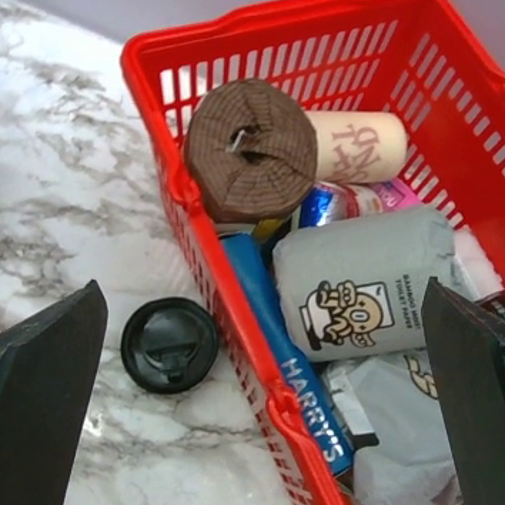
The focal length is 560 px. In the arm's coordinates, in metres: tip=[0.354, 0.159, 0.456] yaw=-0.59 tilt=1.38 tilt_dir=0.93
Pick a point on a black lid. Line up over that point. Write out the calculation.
Black lid: pixel (169, 348)
Going straight down, the gripper lands at: (182, 466)
Error right in the image ≈ -0.022 m
Error up in the image ≈ 0.105 m
Image right, in the arm's axes = (cos(yaw), sin(yaw)) = (cos(-0.59), sin(-0.59)) = (0.831, -0.556)
Image up, in the arm's axes = (-sin(yaw), cos(yaw)) = (0.556, 0.831)
Move = error right × image right + error up × image up = -0.022 × (0.831, -0.556) + 0.105 × (0.556, 0.831) = (0.040, 0.099) m
Goal = tip + move = (0.354, 0.159) + (0.040, 0.099) = (0.394, 0.258) m
Distance to move = √(0.040² + 0.099²) = 0.107 m
Lined up before the move (within 0.02 m)? 0.107 ≥ 0.02, so no
